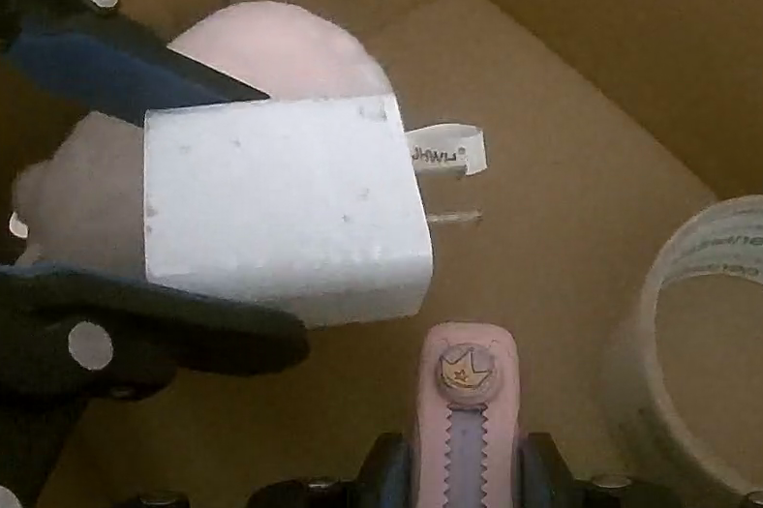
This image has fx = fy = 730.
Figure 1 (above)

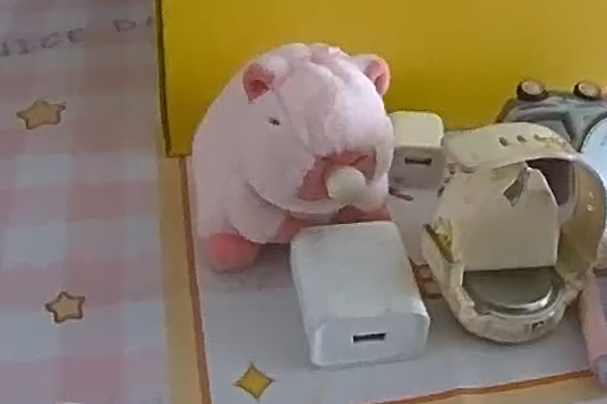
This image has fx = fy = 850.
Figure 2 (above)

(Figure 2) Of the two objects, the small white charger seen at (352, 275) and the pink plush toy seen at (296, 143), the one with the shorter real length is the small white charger.
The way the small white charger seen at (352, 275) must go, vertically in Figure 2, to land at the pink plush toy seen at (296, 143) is up.
